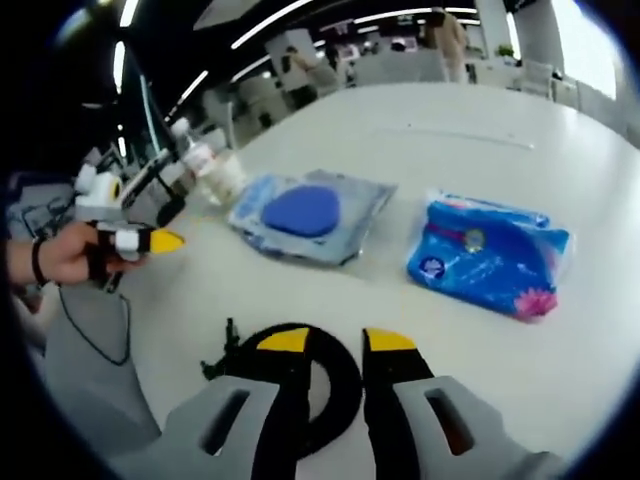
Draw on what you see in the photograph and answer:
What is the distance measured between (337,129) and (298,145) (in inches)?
3.68

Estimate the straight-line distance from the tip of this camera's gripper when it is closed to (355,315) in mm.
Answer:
20

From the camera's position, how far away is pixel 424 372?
6.4 cm

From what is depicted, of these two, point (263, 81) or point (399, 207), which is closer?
point (399, 207)

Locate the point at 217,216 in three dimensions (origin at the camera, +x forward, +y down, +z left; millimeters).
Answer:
(328, -32, 190)

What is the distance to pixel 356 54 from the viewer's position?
238.9 cm

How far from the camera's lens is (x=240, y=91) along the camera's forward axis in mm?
3353

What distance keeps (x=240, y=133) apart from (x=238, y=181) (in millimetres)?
4481

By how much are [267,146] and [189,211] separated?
261 millimetres

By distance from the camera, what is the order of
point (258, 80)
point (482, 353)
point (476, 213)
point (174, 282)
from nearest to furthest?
point (482, 353) → point (476, 213) → point (174, 282) → point (258, 80)

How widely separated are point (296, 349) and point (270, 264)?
14.5 cm

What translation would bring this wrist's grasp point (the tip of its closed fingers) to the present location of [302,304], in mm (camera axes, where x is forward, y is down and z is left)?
(38, 1, 33)

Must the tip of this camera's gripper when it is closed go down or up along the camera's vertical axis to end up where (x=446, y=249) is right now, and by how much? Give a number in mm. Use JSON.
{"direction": "up", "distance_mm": 44}

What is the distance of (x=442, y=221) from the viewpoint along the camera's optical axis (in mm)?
145

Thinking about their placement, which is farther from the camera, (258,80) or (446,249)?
(258,80)

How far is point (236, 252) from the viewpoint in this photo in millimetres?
242

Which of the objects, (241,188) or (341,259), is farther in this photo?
(241,188)

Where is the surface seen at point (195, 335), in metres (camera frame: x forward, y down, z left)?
(0.172, 0.105, 0.139)

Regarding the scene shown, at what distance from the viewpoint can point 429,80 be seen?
0.693 meters

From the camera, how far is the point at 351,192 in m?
0.229

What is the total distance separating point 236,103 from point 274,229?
15.290 ft

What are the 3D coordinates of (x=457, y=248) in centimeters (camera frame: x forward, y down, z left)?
(14.2, 1.0, -9.9)

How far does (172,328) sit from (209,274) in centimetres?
8.8

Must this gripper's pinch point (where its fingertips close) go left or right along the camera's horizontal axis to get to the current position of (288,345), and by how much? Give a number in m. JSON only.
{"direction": "left", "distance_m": 0.027}

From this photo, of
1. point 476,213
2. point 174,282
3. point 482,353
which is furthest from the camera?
point 174,282

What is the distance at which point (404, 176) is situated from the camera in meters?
0.239

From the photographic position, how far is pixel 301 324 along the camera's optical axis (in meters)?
0.151
